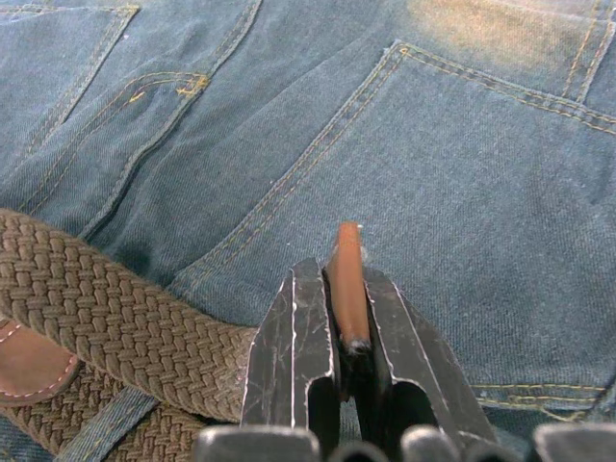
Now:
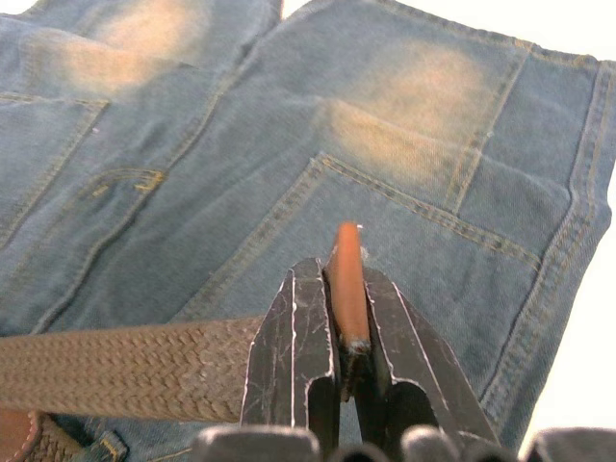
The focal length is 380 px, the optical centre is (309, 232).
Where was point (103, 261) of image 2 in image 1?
[144, 173]
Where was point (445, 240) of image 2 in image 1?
[570, 133]
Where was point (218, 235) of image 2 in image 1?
[278, 138]
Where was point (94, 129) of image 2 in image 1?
[126, 36]
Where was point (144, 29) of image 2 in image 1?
out of view
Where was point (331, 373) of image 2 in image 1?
on the gripper
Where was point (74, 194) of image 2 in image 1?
[108, 100]
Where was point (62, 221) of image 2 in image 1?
[95, 133]
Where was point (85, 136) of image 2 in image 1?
[116, 44]
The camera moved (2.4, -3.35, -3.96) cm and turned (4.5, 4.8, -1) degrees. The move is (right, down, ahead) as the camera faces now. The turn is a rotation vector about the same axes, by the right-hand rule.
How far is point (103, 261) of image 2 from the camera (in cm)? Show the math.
Same point in image 1: (144, 173)
Lens distortion: small
Corrected for the turn = (144, 173) rotated by (-4.5, -4.8, 1) degrees = (107, 198)
Shift in y = 198 - 261 = -63 px
Pixels from centre = 198 - 232 = -34 px
Depth = (focal length * move down - pixels from centre * move ahead) / shift = (380 * (-3.35) - (-34) * (-3.96)) / (-63) = (-1273 - 134.64) / (-63) = -1407.64 / (-63) = 22.3 cm
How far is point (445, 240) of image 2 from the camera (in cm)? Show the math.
Same point in image 1: (570, 133)
Lens distortion: small
Corrected for the turn = (570, 133) rotated by (-4.5, -4.8, 1) degrees = (523, 172)
Shift in x = 523 - 445 = 78 px
Pixels from centre = 523 - 309 = 214 px
Depth = (focal length * move right - pixels from centre * move ahead) / shift = (380 * 2.4 - 214 * (-3.96)) / 78 = (912 - (-847.44)) / 78 = 1759.44 / 78 = 22.6 cm
